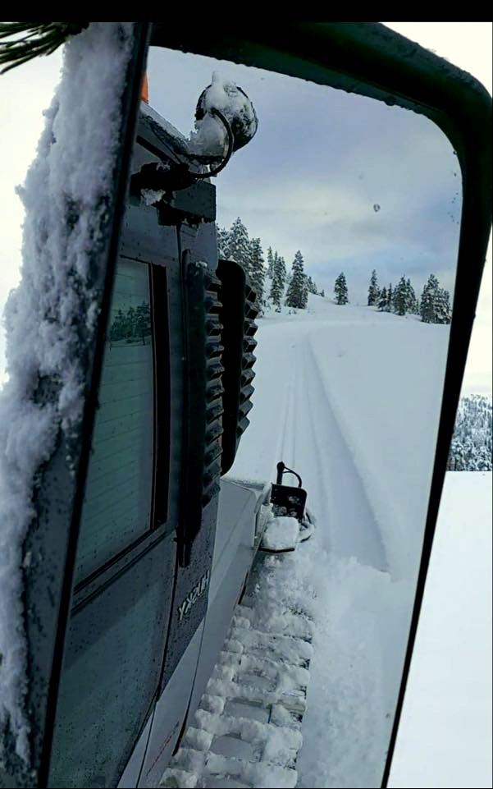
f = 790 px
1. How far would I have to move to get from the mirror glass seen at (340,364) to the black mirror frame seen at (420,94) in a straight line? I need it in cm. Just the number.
14.8
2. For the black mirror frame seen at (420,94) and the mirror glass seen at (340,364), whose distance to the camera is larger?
mirror glass
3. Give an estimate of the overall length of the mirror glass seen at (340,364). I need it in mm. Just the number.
393
